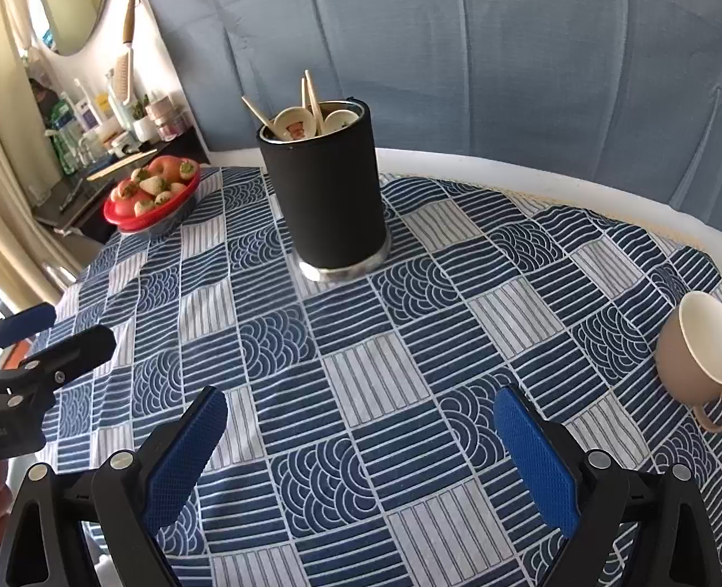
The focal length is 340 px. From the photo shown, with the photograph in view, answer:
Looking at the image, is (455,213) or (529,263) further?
(455,213)

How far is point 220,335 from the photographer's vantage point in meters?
0.34

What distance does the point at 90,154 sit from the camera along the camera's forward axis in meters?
0.66

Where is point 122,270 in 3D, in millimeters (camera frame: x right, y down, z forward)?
(-381, -37, 450)

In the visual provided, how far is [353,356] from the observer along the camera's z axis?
30.6cm

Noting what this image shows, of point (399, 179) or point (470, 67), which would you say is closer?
point (470, 67)

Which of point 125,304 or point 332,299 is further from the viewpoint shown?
point 125,304

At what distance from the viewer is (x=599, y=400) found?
23.5 centimetres

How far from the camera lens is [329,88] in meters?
0.47

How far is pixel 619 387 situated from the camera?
23.7 centimetres

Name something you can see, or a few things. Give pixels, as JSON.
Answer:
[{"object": "beige cup", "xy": [701, 358]}]

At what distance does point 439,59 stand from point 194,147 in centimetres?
57.6

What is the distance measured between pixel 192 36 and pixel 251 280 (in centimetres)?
51.3

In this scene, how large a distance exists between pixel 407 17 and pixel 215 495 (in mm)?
573

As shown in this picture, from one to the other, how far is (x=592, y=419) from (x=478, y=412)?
0.10 meters

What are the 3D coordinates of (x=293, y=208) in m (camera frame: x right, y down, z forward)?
(-0.063, -0.080, 0.312)

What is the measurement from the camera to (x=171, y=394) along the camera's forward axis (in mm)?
303

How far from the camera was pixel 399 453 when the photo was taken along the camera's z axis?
24.4cm
